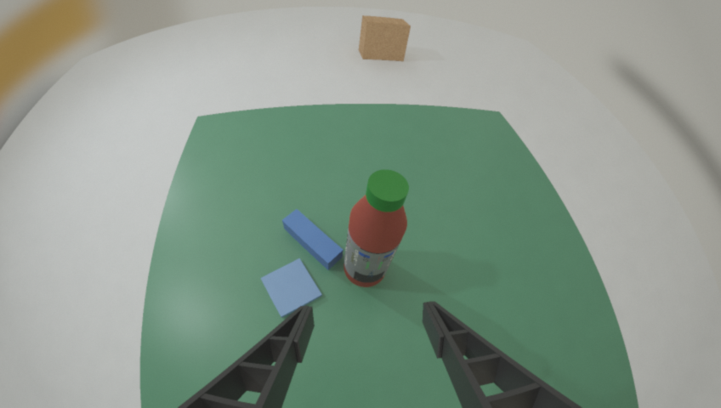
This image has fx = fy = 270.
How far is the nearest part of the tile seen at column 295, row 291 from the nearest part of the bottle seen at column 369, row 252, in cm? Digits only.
3.6
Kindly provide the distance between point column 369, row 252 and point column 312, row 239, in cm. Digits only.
9.8
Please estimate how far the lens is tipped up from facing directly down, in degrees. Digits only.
37
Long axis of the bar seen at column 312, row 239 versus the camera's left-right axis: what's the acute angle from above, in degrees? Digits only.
41
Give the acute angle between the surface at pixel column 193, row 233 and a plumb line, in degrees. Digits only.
90
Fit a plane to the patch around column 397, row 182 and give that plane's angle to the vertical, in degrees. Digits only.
90
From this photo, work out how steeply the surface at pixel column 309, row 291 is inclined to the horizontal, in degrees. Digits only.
0
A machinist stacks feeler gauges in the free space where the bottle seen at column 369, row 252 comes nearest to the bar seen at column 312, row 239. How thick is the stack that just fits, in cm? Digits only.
0.4
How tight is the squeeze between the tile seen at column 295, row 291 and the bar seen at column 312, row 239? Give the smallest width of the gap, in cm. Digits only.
1.5
